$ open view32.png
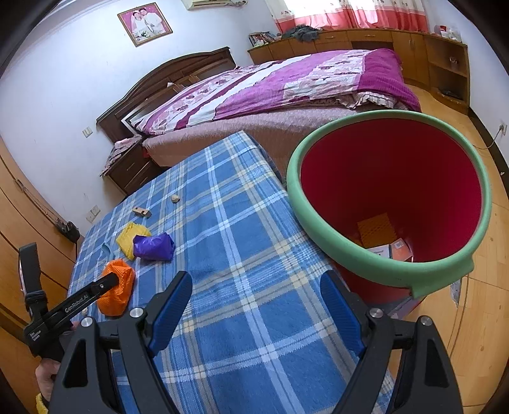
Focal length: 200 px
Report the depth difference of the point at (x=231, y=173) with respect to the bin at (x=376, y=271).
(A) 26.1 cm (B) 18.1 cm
B
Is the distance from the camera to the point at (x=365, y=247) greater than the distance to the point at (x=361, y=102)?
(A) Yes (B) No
B
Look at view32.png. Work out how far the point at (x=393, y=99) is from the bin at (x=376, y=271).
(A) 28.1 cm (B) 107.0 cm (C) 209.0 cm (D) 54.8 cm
D
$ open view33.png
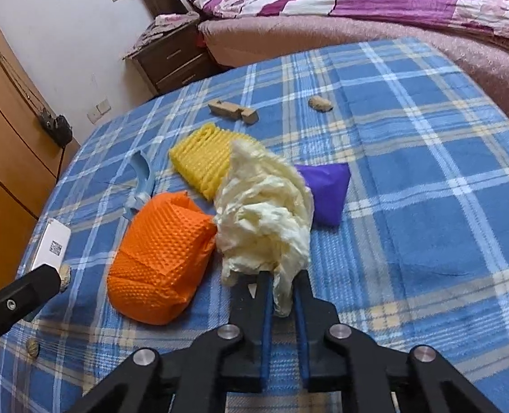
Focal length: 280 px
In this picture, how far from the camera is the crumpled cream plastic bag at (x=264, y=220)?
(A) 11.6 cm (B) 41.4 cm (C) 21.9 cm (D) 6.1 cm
A
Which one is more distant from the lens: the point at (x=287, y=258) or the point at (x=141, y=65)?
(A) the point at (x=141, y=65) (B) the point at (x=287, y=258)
A
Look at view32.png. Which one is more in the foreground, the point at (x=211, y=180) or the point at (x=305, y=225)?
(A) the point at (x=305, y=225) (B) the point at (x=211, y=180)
A
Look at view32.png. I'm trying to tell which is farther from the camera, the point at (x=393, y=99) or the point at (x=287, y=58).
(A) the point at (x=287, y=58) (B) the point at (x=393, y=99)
A
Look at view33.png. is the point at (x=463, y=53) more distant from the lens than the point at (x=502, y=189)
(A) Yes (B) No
A
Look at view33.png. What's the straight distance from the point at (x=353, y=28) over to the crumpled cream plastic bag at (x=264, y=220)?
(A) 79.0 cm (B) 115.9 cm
A
